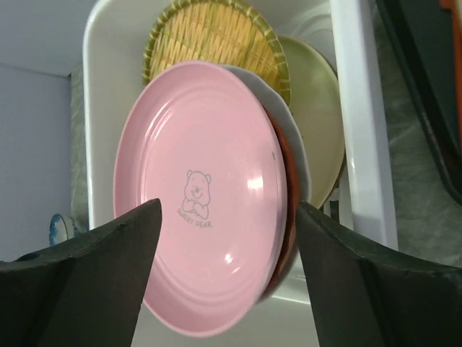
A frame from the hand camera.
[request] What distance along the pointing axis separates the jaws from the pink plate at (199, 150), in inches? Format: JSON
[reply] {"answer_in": 3.1}
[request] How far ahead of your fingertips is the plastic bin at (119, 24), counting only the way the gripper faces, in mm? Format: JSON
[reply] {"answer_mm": 222}
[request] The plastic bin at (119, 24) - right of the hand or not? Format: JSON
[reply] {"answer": false}
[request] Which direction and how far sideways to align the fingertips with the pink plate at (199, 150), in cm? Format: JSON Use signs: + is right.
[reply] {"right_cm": -2.5}
